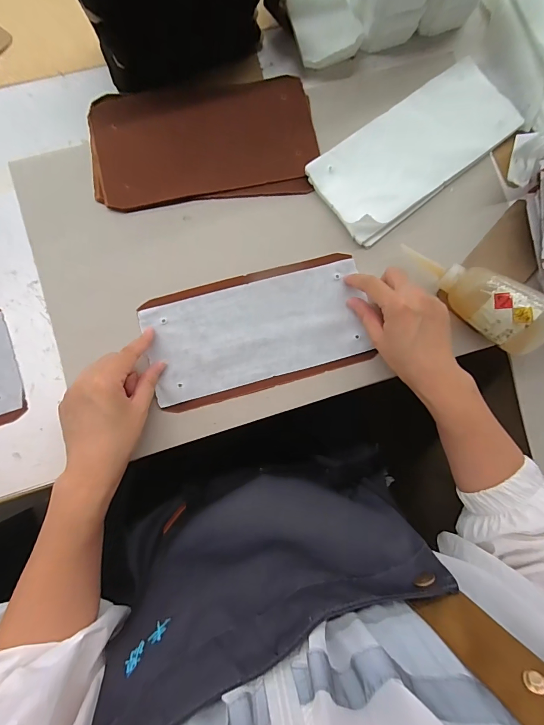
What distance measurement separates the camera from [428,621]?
0.716ft

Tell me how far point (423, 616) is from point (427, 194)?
415 millimetres

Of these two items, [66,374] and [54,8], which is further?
[54,8]

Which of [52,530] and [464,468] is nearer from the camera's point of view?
[52,530]

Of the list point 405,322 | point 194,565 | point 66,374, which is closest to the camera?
point 194,565

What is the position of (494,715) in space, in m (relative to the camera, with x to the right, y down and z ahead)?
(0.108, 0.171, 0.172)

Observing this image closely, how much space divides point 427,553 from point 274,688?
0.434 ft

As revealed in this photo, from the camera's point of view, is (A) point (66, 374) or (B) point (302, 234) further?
(B) point (302, 234)

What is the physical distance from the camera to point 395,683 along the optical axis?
179 millimetres

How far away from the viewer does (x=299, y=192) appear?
1.388 feet

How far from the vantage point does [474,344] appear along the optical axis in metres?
0.415

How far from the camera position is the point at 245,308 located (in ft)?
1.309

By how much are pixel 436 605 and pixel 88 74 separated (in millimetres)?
615

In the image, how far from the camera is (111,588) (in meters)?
0.550

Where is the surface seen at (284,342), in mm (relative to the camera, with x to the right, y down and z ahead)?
(14, -22, 394)

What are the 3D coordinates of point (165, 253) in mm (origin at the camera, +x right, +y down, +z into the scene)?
(-122, -126, 409)

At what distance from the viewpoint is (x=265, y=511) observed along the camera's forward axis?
0.338 m

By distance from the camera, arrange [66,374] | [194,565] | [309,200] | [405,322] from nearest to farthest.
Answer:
[194,565]
[405,322]
[66,374]
[309,200]

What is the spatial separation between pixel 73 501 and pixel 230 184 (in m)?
0.367

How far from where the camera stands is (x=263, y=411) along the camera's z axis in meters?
0.390

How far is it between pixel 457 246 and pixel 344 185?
154mm

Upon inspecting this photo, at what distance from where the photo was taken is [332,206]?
411 millimetres
